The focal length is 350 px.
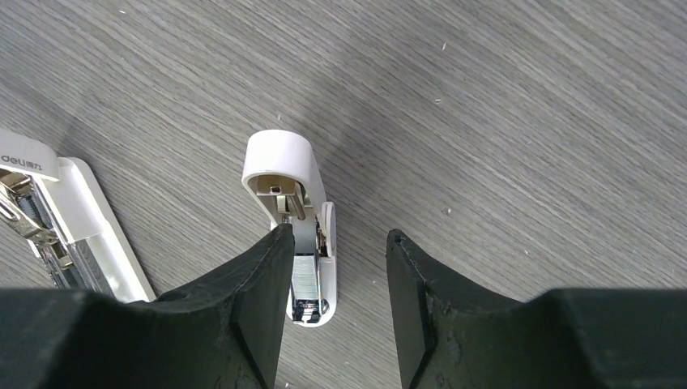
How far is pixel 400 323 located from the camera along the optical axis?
10.5cm

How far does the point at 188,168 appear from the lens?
17.9cm

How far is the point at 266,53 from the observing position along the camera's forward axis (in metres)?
0.169

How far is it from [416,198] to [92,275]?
161 mm

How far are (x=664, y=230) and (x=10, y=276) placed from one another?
34.6cm

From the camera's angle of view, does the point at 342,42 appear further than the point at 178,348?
Yes

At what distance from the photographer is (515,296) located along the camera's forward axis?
179 mm

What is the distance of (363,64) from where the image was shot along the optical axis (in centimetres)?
16.7

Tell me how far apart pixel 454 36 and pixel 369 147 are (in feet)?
0.213

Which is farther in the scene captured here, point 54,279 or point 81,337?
point 54,279

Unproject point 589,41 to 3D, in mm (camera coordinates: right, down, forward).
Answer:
(112, -71, 159)

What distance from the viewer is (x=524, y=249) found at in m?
0.175

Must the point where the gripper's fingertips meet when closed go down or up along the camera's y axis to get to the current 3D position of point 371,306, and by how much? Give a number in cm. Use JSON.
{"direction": "down", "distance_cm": 4.2}

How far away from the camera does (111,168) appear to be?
0.182 metres

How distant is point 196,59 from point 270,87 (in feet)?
0.129

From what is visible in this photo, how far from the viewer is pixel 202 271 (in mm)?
187

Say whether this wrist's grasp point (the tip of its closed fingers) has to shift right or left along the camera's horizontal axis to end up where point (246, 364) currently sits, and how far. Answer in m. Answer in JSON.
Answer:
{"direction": "left", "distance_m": 0.019}

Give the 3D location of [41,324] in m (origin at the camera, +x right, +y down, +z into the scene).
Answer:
(-0.028, 0.012, 0.032)

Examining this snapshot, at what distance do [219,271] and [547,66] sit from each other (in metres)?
0.166

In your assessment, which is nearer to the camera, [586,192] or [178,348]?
[178,348]

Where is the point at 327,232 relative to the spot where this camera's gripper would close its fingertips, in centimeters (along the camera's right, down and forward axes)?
(-0.5, 0.0, 1.2)

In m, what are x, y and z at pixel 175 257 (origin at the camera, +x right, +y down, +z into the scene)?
(-0.091, 0.033, 0.187)

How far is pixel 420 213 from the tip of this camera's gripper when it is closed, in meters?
0.049

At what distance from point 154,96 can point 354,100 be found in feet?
0.331

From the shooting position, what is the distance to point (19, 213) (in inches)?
5.89
